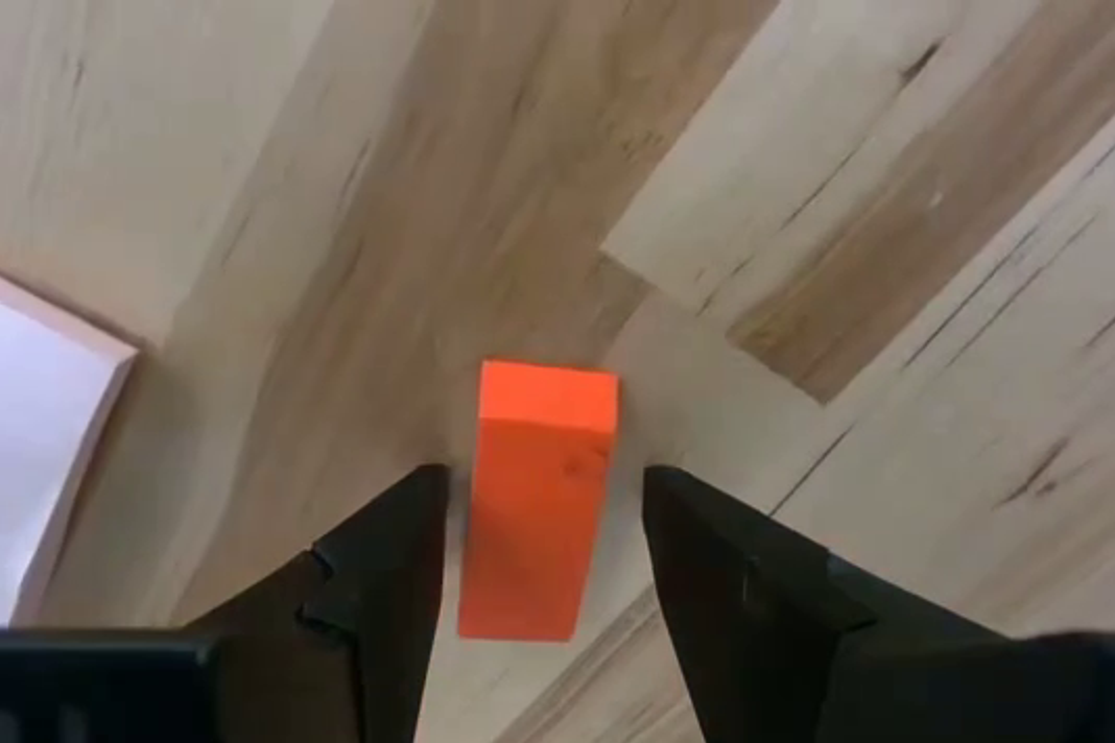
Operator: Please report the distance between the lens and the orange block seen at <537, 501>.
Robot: Maybe 3.9 in.
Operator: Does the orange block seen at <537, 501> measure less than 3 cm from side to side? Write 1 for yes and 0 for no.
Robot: 1
